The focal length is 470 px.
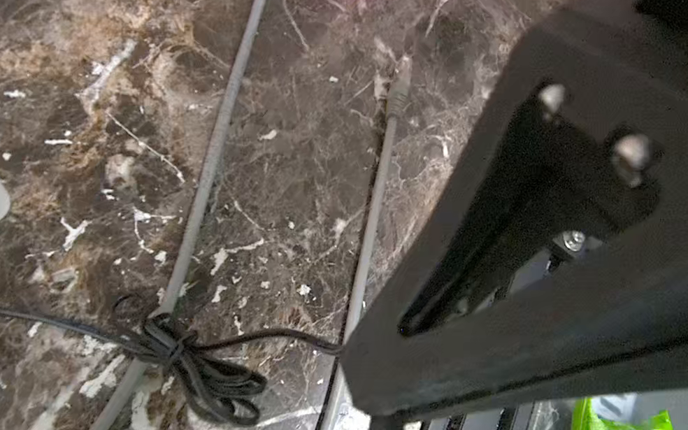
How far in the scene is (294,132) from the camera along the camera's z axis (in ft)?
0.890

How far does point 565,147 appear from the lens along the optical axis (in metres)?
0.088

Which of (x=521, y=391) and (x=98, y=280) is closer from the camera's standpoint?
(x=521, y=391)

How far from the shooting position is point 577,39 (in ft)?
0.280

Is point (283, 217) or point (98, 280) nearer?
point (98, 280)

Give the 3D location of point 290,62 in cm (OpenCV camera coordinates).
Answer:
(-3.0, -8.0, 28.8)

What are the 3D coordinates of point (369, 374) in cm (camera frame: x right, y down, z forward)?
(0.5, 3.0, 9.1)

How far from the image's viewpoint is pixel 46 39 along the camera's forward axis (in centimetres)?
24.4

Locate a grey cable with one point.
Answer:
(212, 156)

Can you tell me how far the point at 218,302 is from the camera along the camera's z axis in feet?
0.729

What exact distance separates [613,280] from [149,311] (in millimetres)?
195

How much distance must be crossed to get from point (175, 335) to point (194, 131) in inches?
3.89

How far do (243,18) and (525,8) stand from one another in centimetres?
22.7

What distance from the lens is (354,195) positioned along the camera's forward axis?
0.884 ft

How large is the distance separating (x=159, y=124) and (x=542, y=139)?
0.665 ft

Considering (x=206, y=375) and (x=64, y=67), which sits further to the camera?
(x=64, y=67)

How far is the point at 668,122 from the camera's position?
2.58 inches

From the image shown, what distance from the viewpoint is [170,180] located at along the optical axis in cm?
23.7
